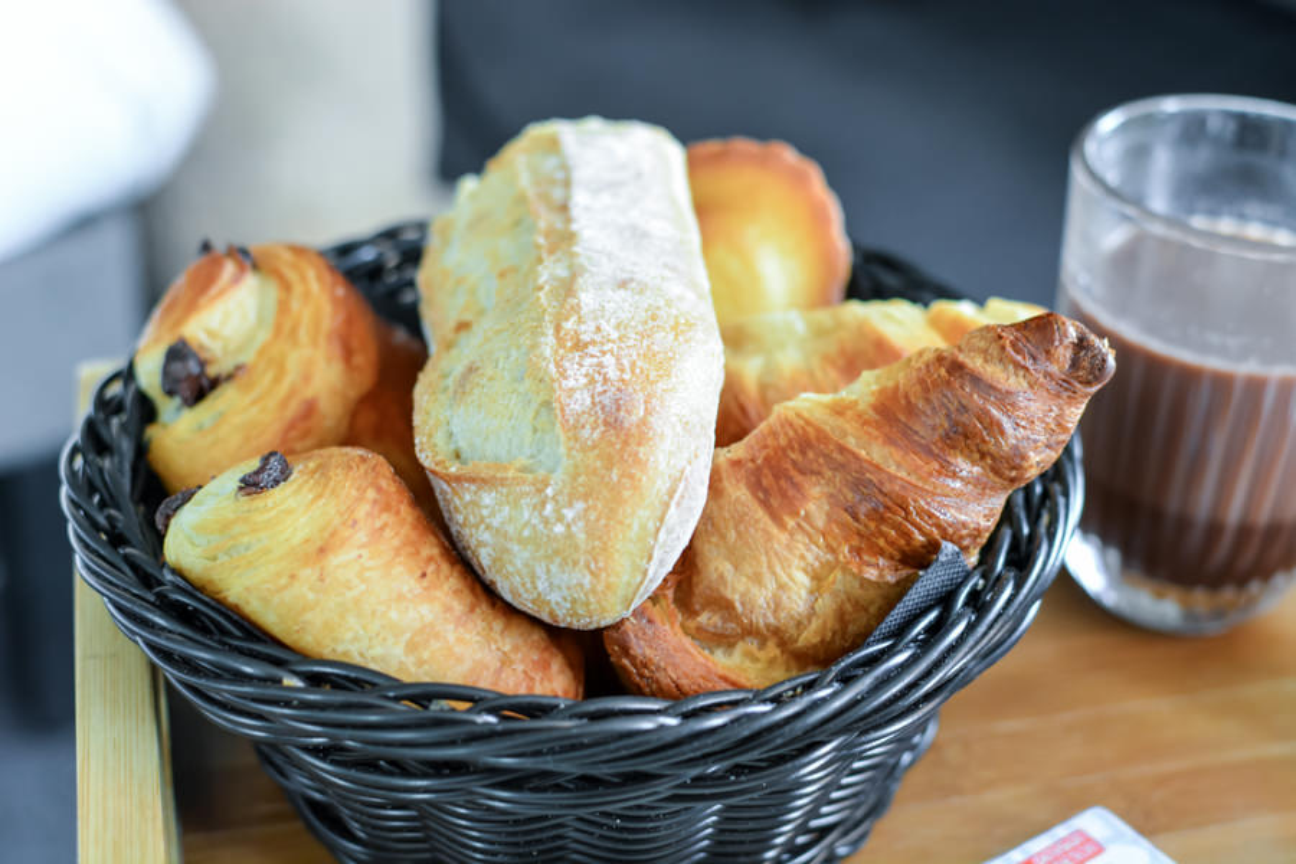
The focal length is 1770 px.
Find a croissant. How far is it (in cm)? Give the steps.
Pixel: (854, 504)
Opposite edges: (625, 677), (1087, 331)
Apparent span = √((1087 − 625)² + (677 − 331)²) = 577 px
Actual span ≈ 14.0 cm
Distance from the camera = focal length × actual span ÷ apparent span = 1770 × 14.0 ÷ 577 = 42.9 cm
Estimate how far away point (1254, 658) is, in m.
0.529
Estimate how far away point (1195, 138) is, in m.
0.555
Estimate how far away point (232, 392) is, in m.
0.479
